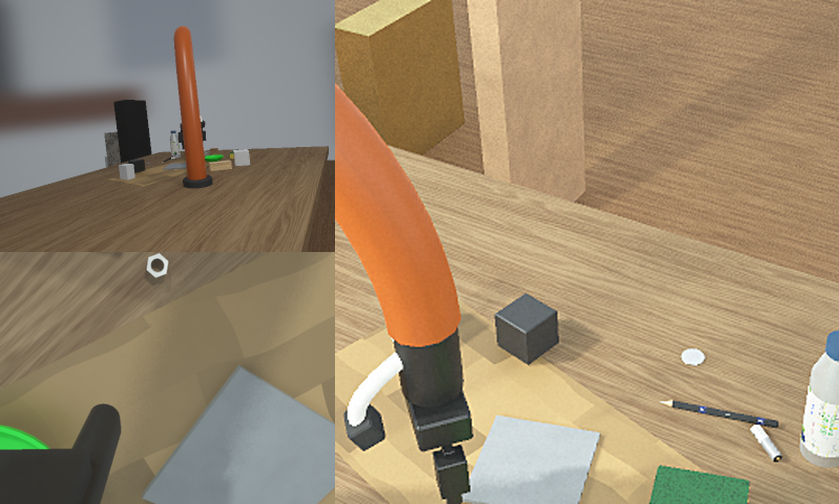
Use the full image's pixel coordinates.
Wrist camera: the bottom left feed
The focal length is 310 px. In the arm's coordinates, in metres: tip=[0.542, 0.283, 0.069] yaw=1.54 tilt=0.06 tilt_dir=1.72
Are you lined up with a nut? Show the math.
Nut: at (152, 271)
Spot straight below the gripper: (200, 344)
Error right in the image ≈ -0.024 m
Error up in the image ≈ 0.039 m
Image right, in the arm's axes = (cos(yaw), sin(yaw)) = (cos(1.54), sin(1.54)) = (0.031, 1.000)
Image up, in the arm's axes = (-sin(yaw), cos(yaw)) = (-1.000, 0.031)
Move = error right × image right + error up × image up = -0.024 × (0.031, 1.000) + 0.039 × (-1.000, 0.031) = (-0.040, -0.023) m
New position = tip + move = (0.542, 0.283) + (-0.040, -0.023) = (0.502, 0.260) m
Length of the move = √((-0.040)² + (-0.023)²) = 0.046 m
Lined up (within 0.02 m)? 0.046 ≥ 0.02, so no
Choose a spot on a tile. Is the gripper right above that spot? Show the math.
Tile: at (252, 462)
Spot straight below the gripper: (200, 344)
Error right in the image ≈ 0.034 m
Error up in the image ≈ -0.080 m
Image right, in the arm's axes = (cos(yaw), sin(yaw)) = (cos(1.54), sin(1.54)) = (0.031, 1.000)
Image up, in the arm's axes = (-sin(yaw), cos(yaw)) = (-1.000, 0.031)
Move = error right × image right + error up × image up = 0.034 × (0.031, 1.000) + (-0.080) × (-1.000, 0.031) = (0.081, 0.032) m
New position = tip + move = (0.542, 0.283) + (0.081, 0.032) = (0.623, 0.315) m
Length of the move = √(0.081² + 0.032²) = 0.087 m
Lined up (within 0.02 m)? 0.087 ≥ 0.02, so no
